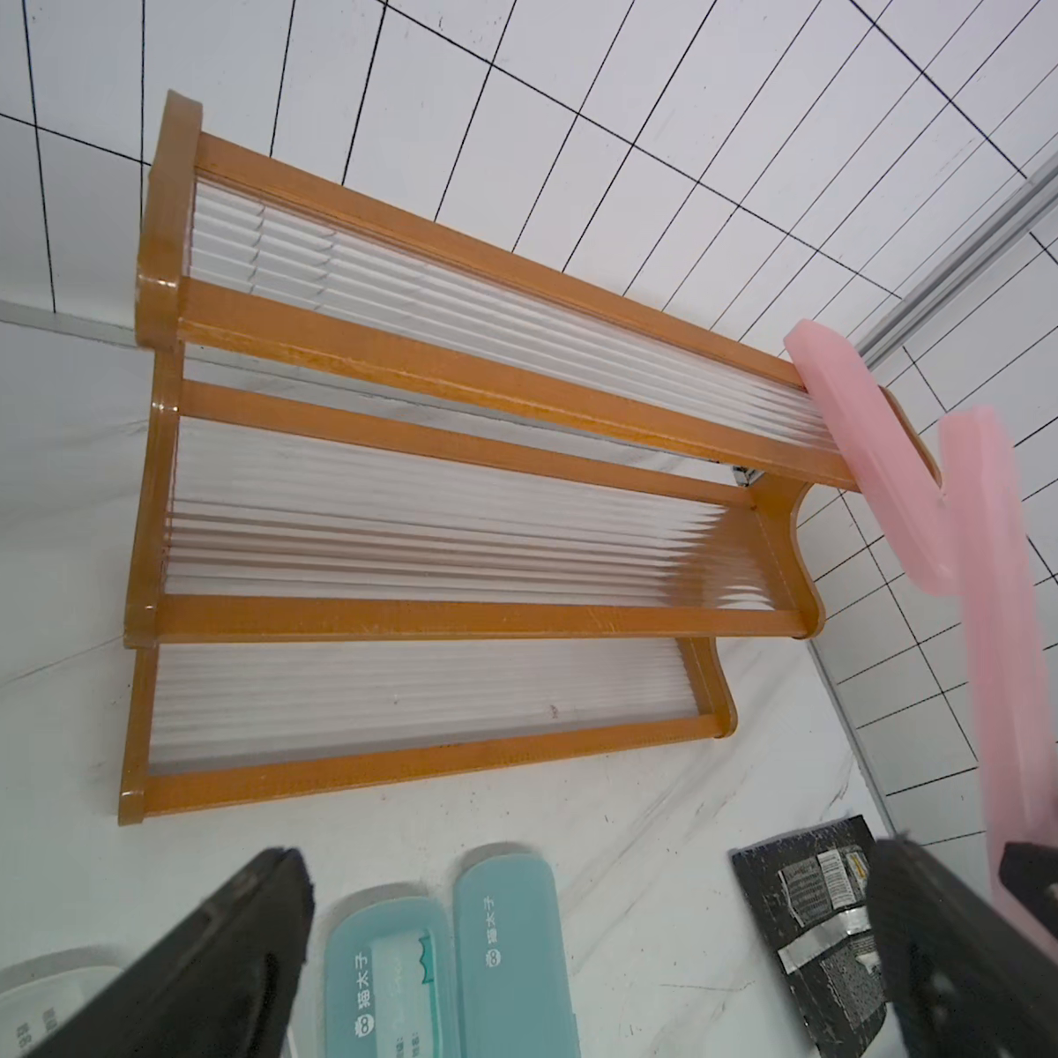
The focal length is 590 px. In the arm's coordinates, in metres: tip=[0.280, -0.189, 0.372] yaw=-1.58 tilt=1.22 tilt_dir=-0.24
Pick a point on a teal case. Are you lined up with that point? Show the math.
Teal case: at (516, 994)
Going straight down, the gripper lands at: (224, 998)
Gap right in the picture ≈ 0.177 m
Gap up in the picture ≈ 0.007 m
Picture right, in the arm's axes = (cos(yaw), sin(yaw)) = (cos(-1.58), sin(-1.58)) = (-0.009, -1.000)
Picture up, in the arm's axes = (-sin(yaw), cos(yaw)) = (1.000, -0.009)
Move = gap right × picture right + gap up × picture up = 0.177 × (-0.009, -1.000) + 0.007 × (1.000, -0.009) = (0.005, -0.177) m
New position = tip + move = (0.280, -0.189) + (0.005, -0.177) = (0.285, -0.366) m
Length of the move = √(0.005² + (-0.177)²) = 0.177 m
Lined up (within 0.02 m)? 0.177 ≥ 0.02, so no
